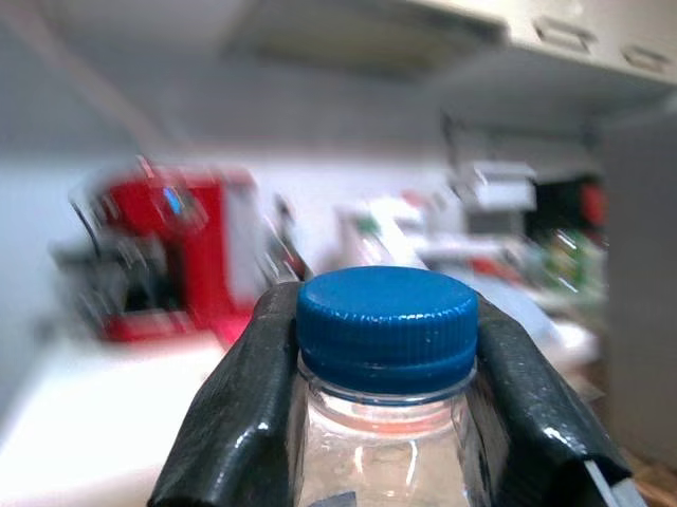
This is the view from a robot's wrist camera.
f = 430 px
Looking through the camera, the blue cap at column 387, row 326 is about 6.1 centimetres away.
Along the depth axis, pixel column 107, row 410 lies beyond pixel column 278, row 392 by 36.7 centimetres.
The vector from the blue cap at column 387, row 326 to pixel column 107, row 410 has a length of 46.3 centimetres.
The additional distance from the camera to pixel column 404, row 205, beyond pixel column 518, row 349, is 80.7 centimetres.
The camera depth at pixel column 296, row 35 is 93.5 centimetres.
